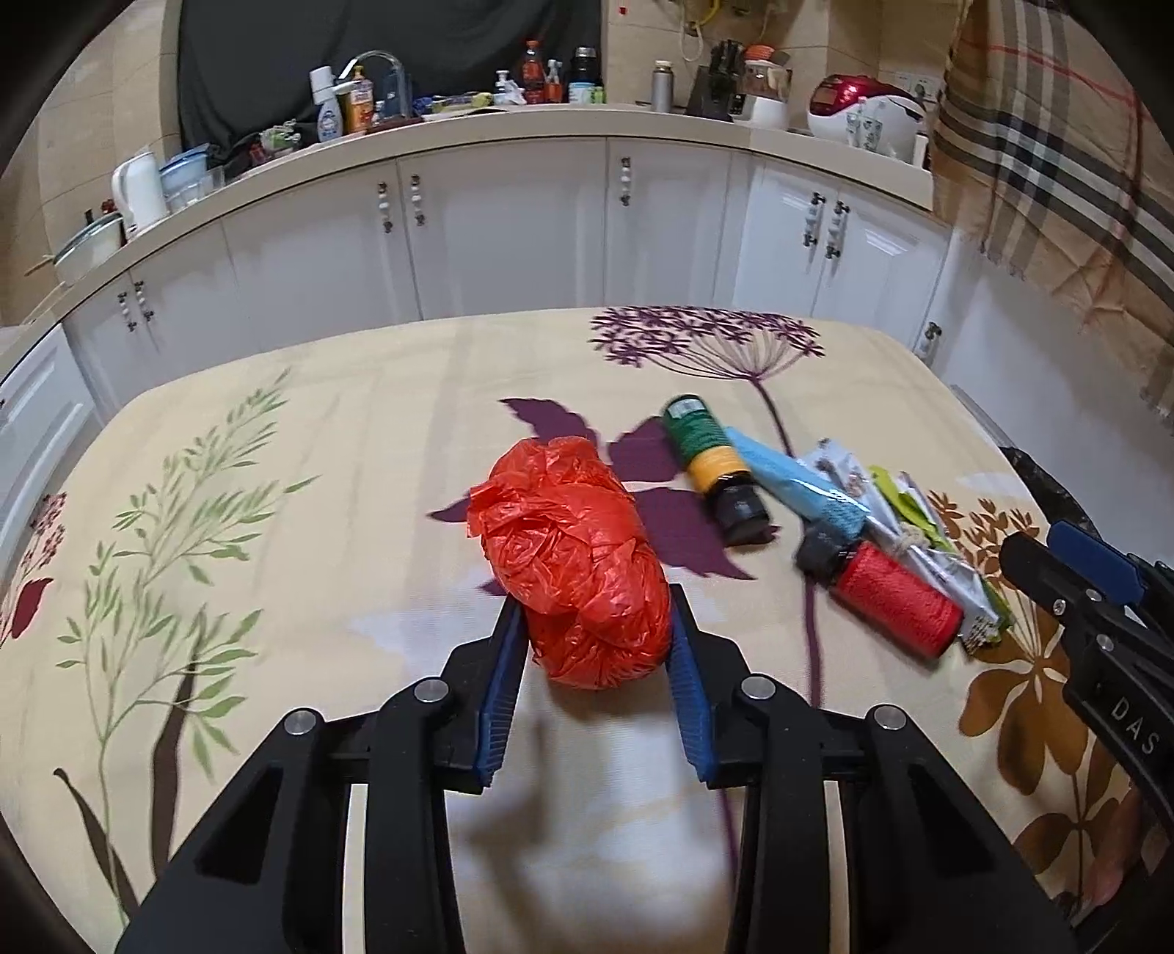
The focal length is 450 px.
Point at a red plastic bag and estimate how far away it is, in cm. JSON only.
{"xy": [564, 541], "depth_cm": 10.9}
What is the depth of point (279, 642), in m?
0.13
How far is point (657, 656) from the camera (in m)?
0.10
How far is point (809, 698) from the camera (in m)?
0.12
